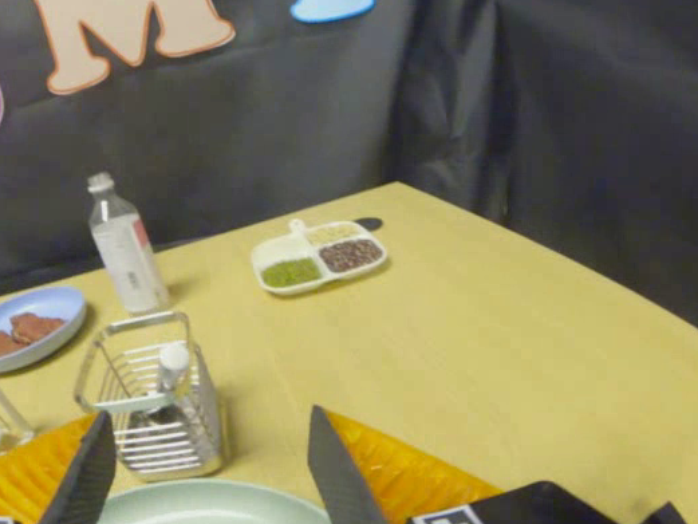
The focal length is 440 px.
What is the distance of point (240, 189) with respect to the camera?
0.833 metres

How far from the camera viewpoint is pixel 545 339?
36.8 centimetres

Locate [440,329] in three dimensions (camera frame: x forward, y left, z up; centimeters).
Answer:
(41.2, -9.0, -7.2)

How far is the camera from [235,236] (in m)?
0.703

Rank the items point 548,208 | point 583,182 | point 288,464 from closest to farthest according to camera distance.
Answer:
point 288,464 < point 583,182 < point 548,208

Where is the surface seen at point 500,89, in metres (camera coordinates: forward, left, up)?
(0.910, -0.380, 0.439)

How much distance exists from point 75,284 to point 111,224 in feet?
0.883

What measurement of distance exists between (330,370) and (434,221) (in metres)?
0.350

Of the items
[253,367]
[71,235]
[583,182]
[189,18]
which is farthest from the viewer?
[583,182]

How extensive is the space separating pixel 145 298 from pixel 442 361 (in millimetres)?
366

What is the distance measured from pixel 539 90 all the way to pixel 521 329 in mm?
732

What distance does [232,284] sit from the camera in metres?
0.555

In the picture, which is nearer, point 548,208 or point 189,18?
point 189,18

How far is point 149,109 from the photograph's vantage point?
27.83 inches

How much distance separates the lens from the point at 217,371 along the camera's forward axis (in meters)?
0.394

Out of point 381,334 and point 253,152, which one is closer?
point 381,334

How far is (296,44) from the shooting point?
0.757 metres

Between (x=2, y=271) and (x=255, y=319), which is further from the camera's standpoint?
(x=2, y=271)

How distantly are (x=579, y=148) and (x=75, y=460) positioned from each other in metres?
1.006

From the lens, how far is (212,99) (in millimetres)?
743

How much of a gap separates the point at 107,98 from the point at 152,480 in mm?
740

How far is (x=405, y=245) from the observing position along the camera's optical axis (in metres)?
0.588

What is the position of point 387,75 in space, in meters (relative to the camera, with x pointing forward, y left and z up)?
(0.811, -0.100, 0.419)
